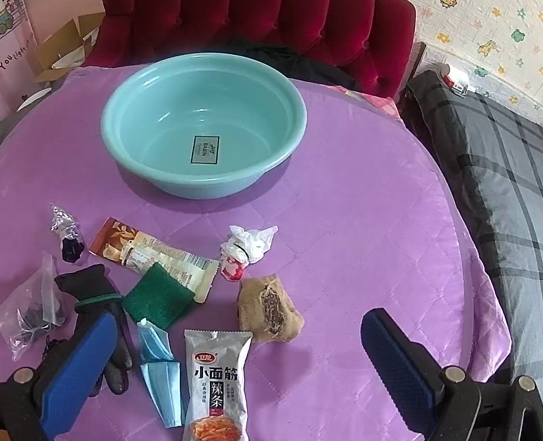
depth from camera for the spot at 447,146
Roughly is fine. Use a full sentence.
The range from the camera to the spot at 447,146 is 953 mm.
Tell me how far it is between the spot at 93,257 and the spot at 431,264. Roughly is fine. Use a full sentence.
The straight-line distance between the spot at 93,257 and the spot at 431,264 is 456 mm.
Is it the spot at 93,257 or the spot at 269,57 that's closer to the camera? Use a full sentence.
Between the spot at 269,57 and the spot at 93,257, the nearer to the camera turns out to be the spot at 93,257.
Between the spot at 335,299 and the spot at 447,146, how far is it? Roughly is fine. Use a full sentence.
Between the spot at 447,146 and the spot at 335,299, the distance is 925 mm.
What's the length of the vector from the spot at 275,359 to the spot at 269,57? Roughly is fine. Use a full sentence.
Between the spot at 275,359 and the spot at 269,57, the distance is 850 mm.
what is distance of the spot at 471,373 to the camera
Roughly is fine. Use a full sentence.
From where the picture was taken, the spot at 471,373 is about 300 mm away.
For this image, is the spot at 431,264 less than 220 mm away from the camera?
no
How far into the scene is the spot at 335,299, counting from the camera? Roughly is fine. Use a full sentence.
As far as I can tell, the spot at 335,299 is 341 mm from the camera.
